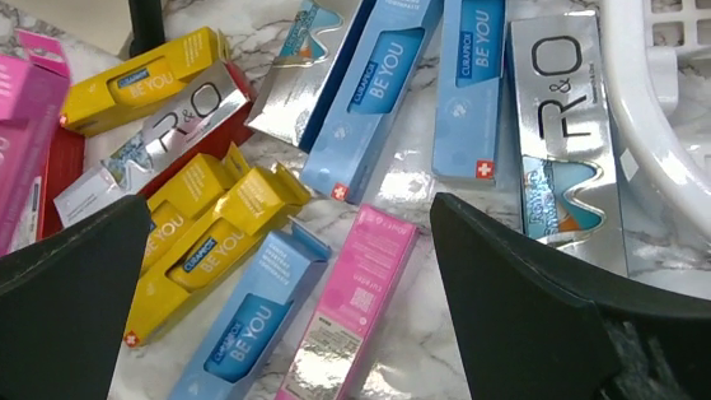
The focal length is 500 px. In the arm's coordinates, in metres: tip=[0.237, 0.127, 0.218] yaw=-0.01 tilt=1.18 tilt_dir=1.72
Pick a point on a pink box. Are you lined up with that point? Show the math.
Pink box: pixel (373, 257)
Where the gripper would land if lowered vertically: (406, 245)
Offset right in the image ≈ -0.021 m
Offset up in the image ≈ -0.007 m
Image right, in the arm's axes = (cos(yaw), sin(yaw)) = (cos(-0.01), sin(-0.01)) = (1.000, -0.010)
Image up, in the arm's axes = (-sin(yaw), cos(yaw)) = (0.010, 1.000)
Move = offset right * image right + offset up * image up = -0.021 * (1.000, -0.010) + (-0.007) * (0.010, 1.000) = (-0.021, -0.007) m
Goal = tip + move = (0.237, 0.127) + (-0.021, -0.007) = (0.216, 0.120) m
Distance to move = sqrt((-0.021)^2 + (-0.007)^2) = 0.022 m
Lined up (within 0.02 m)? 0.022 >= 0.02, so no
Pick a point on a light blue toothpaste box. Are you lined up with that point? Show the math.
Light blue toothpaste box: pixel (288, 265)
Where the gripper would land if lowered vertically: (406, 245)
Offset right in the image ≈ -0.078 m
Offset up in the image ≈ -0.010 m
Image right, in the arm's axes = (cos(yaw), sin(yaw)) = (cos(-0.01), sin(-0.01)) = (1.000, -0.010)
Image up, in the arm's axes = (-sin(yaw), cos(yaw)) = (0.010, 1.000)
Move = offset right * image right + offset up * image up = -0.078 * (1.000, -0.010) + (-0.010) * (0.010, 1.000) = (-0.078, -0.009) m
Goal = tip + move = (0.237, 0.127) + (-0.078, -0.009) = (0.159, 0.118) m
Distance to move = sqrt((-0.078)^2 + (-0.009)^2) = 0.079 m
Lined up (within 0.02 m)? 0.079 >= 0.02, so no
